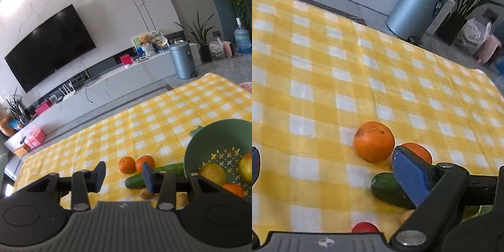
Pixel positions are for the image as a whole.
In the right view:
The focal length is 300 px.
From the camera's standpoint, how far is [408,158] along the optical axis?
0.130 meters

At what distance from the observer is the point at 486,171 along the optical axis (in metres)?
0.462

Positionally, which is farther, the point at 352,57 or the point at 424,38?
the point at 424,38

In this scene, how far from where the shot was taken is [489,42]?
2.123 m

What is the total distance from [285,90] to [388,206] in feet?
0.580

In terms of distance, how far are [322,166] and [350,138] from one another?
0.197ft

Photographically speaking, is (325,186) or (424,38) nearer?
(325,186)

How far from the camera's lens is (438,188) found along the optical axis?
9.1cm

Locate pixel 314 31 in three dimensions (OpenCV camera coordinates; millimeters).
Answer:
(-102, -152, 452)

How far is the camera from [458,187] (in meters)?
0.092

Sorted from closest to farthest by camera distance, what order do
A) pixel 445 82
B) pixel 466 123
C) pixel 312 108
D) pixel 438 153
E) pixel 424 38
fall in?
pixel 312 108, pixel 438 153, pixel 466 123, pixel 445 82, pixel 424 38

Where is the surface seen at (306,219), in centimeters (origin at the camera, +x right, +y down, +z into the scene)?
(-6.0, 8.4, 24.9)

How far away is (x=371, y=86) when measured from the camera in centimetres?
43.7

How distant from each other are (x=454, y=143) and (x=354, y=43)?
236mm

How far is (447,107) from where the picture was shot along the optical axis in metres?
0.527

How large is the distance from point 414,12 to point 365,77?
1.285 m

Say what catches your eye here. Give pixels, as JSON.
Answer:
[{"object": "small red fruit", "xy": [365, 227]}]

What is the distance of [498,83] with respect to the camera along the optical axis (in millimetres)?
2148
